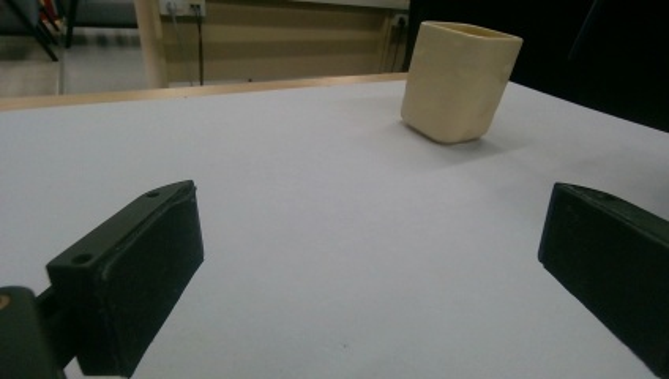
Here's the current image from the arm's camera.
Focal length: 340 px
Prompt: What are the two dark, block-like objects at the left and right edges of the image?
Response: The jaws of the gripper

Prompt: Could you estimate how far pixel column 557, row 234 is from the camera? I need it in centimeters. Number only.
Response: 8.8

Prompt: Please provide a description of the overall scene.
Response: The photograph shows a pale tabletop with a wooden edge, viewed from between two dark gripper jaws. A beige, cup-like container with rounded corners stands towards the back right of the table. Beyond the table, wall outlets with cables, a section of floor and parts of dark furniture are visible.

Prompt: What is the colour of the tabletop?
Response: Light grey or white

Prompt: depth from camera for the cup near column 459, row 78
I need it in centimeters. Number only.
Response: 33.0

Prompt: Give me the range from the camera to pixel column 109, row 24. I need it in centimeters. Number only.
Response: 306.0

